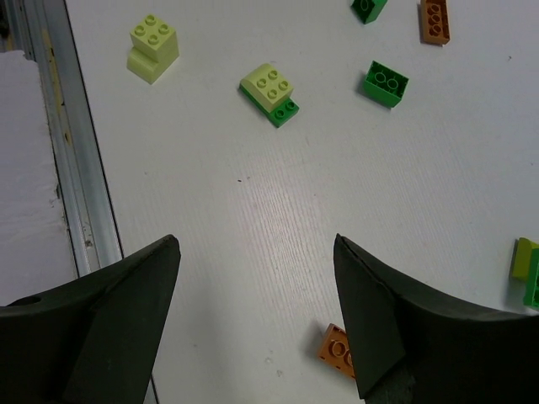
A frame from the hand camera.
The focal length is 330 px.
> If you push the orange brick at [434, 17] sideways from its right side, as seen from the camera, does it move toward the gripper or away from the gripper?
[A] away from the gripper [B] toward the gripper
B
> To crop the green lego at [384, 84] out of the photo while keeping the orange brick at [434, 17], which edge should you trim from: top or bottom?
[A] bottom [B] top
A
> From the camera's view, the space between the lime-on-green brick at [264, 83] and the orange brick at [434, 17] lies on which side of the lime-on-green brick at [264, 83], right or left?
[A] left [B] right
B
> Would an arrow drawn from the gripper pointing toward the green lego at [384, 84] aim to the right or left?
[A] left [B] right
B
> Sweeping your eyes left to right across the picture, which one do you see second, the lime-on-green brick at [264, 83] or the green lego at [384, 84]?
[A] the green lego [B] the lime-on-green brick
A
> If y counts upward from the bottom of the image, does min(y of the orange brick at [434, 17], y of the green lego at [384, 84]) equal the y of the orange brick at [434, 17]?
[A] yes [B] no
B
